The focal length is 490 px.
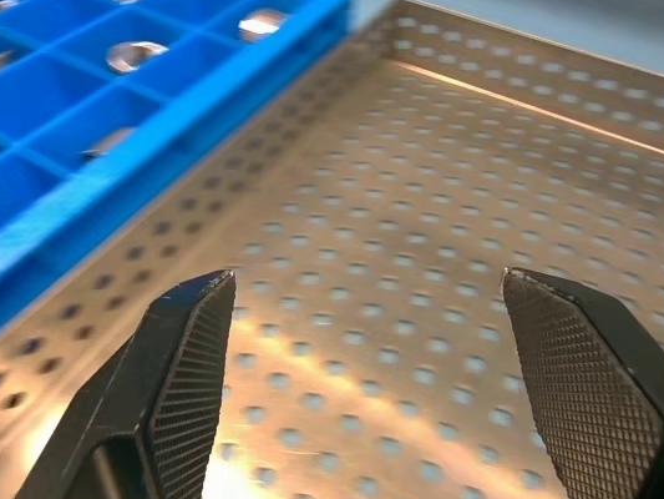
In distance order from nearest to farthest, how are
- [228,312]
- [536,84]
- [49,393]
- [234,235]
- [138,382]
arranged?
[138,382] → [228,312] → [49,393] → [234,235] → [536,84]

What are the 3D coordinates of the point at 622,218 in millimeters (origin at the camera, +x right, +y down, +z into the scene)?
(146, -16, 251)

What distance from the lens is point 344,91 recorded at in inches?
11.40

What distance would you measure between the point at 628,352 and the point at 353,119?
0.235 m

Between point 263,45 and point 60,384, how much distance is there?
17.9 centimetres

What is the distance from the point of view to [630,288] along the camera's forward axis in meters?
0.227

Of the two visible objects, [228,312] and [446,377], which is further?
[446,377]

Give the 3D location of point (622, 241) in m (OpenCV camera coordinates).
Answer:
(0.141, -0.004, 0.243)

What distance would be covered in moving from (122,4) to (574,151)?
0.273m

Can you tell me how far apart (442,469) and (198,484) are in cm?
12.0

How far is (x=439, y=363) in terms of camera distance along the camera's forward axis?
0.648 feet

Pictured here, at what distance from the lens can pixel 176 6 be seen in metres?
0.291

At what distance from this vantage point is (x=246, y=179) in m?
0.236

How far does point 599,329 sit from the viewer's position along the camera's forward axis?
0.073 meters

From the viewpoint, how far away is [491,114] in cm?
29.6

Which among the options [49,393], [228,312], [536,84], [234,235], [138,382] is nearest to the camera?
[138,382]

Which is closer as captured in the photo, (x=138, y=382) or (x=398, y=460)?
(x=138, y=382)

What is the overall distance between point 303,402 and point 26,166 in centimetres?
14.9

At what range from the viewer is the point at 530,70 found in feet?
0.950

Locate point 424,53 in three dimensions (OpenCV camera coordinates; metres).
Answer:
(0.059, -0.126, 0.310)

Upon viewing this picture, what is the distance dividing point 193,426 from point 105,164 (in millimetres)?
147

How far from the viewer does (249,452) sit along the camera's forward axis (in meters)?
0.171

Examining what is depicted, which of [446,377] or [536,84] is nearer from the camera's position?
[446,377]
